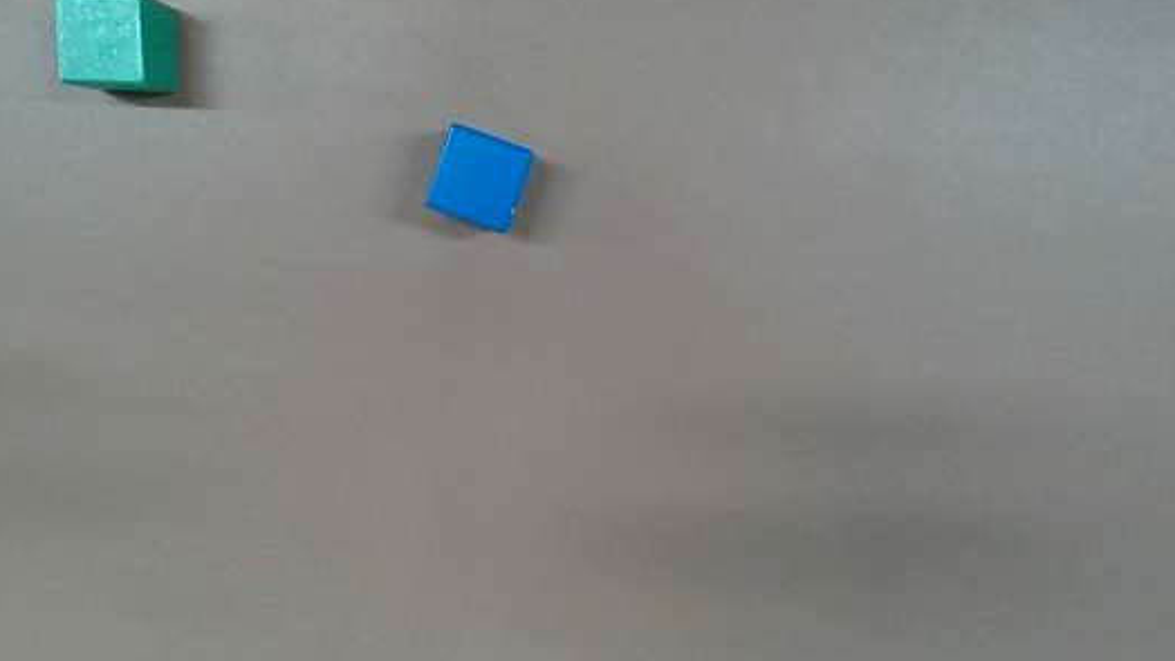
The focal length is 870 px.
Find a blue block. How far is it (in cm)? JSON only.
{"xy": [480, 175], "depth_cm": 49.4}
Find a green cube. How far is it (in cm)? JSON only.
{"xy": [117, 36], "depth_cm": 47.6}
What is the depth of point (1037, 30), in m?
0.52
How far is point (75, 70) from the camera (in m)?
0.48
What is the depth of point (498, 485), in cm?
59.0
